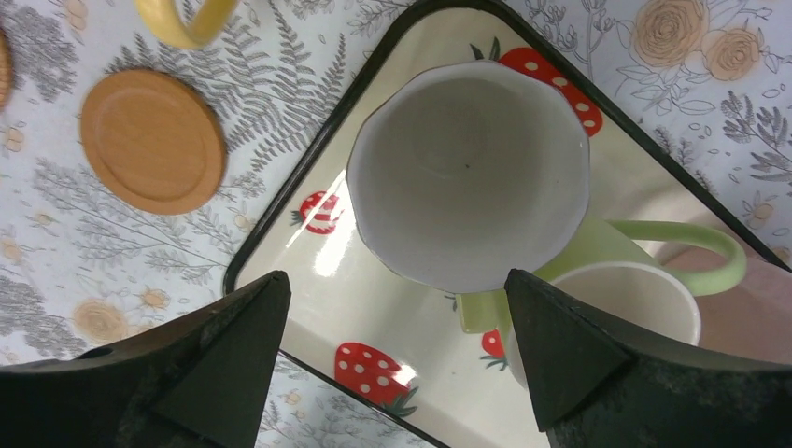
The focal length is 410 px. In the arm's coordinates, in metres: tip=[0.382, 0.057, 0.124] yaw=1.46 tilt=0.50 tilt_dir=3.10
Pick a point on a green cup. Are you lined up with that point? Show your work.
Green cup: at (601, 243)
Where the gripper would land: (406, 189)
Error right in the image ≈ 0.087 m
Error up in the image ≈ 0.001 m
Image right, in the arm's axes = (cos(yaw), sin(yaw)) = (cos(1.46), sin(1.46)) = (0.111, 0.994)
Image up, in the arm's axes = (-sin(yaw), cos(yaw)) = (-0.994, 0.111)
Move = error right * image right + error up * image up = 0.087 * (0.111, 0.994) + 0.001 * (-0.994, 0.111) = (0.009, 0.087) m
New position = tip + move = (0.382, 0.057) + (0.009, 0.087) = (0.391, 0.144) m
Length of the move = sqrt(0.009^2 + 0.087^2) = 0.087 m
Lined up (within 0.02 m)? 0.087 >= 0.02, so no
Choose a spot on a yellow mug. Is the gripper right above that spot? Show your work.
Yellow mug: at (193, 35)
Where the gripper would land: (406, 189)
Error right in the image ≈ -0.079 m
Error up in the image ≈ 0.086 m
Image right, in the arm's axes = (cos(yaw), sin(yaw)) = (cos(1.46), sin(1.46)) = (0.111, 0.994)
Image up, in the arm's axes = (-sin(yaw), cos(yaw)) = (-0.994, 0.111)
Move = error right * image right + error up * image up = -0.079 * (0.111, 0.994) + 0.086 * (-0.994, 0.111) = (-0.094, -0.069) m
New position = tip + move = (0.382, 0.057) + (-0.094, -0.069) = (0.288, -0.012) m
Length of the move = sqrt((-0.094)^2 + (-0.069)^2) = 0.117 m
Lined up (within 0.02 m)? 0.117 >= 0.02, so no
